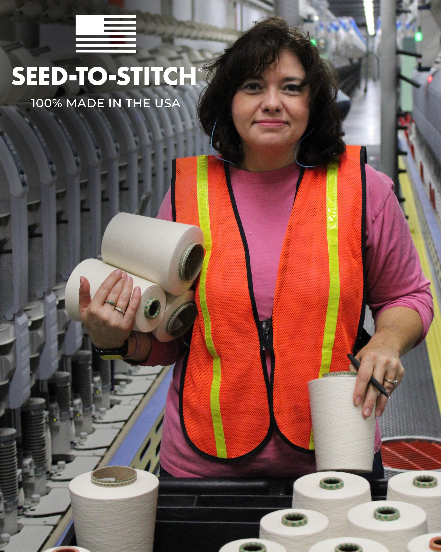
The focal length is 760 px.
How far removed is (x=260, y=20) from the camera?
1.66m

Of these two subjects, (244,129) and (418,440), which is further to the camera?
(418,440)

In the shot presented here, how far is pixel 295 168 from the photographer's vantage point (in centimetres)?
161

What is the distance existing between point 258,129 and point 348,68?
25.9m

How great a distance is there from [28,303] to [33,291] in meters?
0.06

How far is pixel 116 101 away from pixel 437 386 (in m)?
2.36

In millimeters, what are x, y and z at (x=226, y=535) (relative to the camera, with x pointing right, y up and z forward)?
(10, -428, 1252)

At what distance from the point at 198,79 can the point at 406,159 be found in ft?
20.5

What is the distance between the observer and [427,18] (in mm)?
9758

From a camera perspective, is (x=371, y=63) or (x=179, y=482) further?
(x=371, y=63)

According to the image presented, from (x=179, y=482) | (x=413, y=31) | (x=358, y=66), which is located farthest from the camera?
(x=358, y=66)

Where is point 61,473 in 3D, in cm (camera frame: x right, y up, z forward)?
(-68, -84, 325)

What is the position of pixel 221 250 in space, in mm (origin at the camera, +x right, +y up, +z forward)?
(1, 53, 1559)

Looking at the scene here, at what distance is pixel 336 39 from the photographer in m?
20.4

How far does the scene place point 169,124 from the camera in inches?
199

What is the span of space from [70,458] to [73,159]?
1.31 metres

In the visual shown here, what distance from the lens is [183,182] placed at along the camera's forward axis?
1639 mm

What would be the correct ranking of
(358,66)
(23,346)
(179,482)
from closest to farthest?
(179,482) < (23,346) < (358,66)

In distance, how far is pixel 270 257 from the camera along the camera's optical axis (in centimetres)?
154

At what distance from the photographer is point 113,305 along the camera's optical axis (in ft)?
4.76

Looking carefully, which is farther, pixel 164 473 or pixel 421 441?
pixel 421 441

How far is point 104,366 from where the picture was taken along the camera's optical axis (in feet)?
13.0

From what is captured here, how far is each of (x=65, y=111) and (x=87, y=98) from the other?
0.35m
